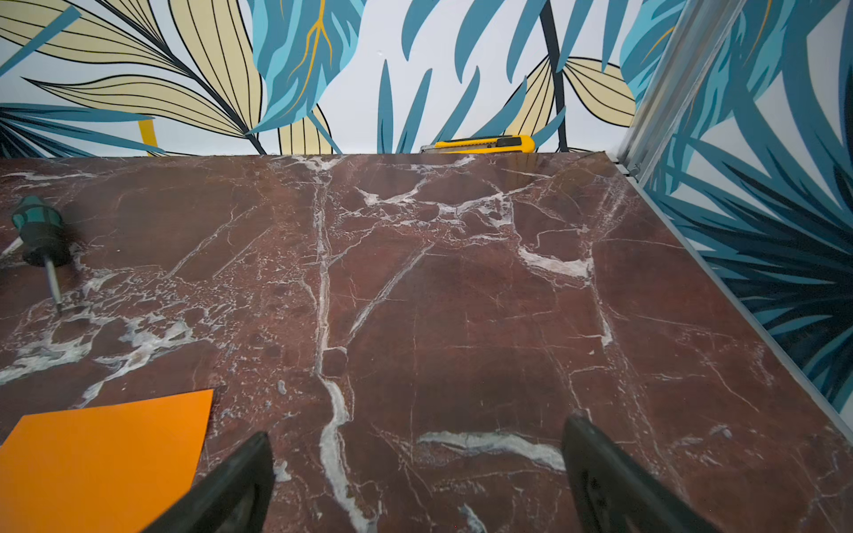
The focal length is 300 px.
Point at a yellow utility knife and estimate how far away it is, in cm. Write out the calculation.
Location: (508, 143)
Endpoints: (426, 145), (534, 144)
Size in pixels = √((534 - 426)² + (145 - 144)²) = 108 px
Actual size ≈ 15.1 cm
Depth = focal length · actual size / size in pixels = 300 · 15.1 / 108 = 41.9 cm
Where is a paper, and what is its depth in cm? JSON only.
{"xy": [99, 467], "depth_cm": 17.0}
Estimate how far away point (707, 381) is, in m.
0.202
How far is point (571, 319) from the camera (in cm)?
23.3
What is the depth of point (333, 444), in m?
0.178
